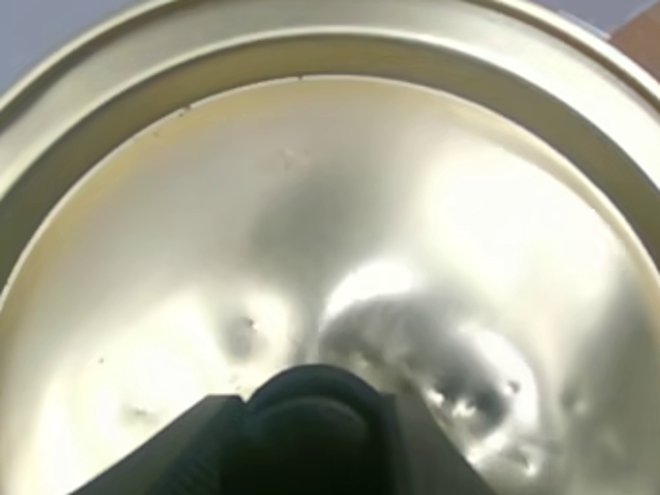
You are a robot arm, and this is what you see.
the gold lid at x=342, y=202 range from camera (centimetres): 14.6
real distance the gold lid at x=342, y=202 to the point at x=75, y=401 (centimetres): 6.5
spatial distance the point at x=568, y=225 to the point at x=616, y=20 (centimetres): 34.0
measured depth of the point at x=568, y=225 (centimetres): 14.0
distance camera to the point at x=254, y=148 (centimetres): 14.9
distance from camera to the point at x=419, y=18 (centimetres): 13.9
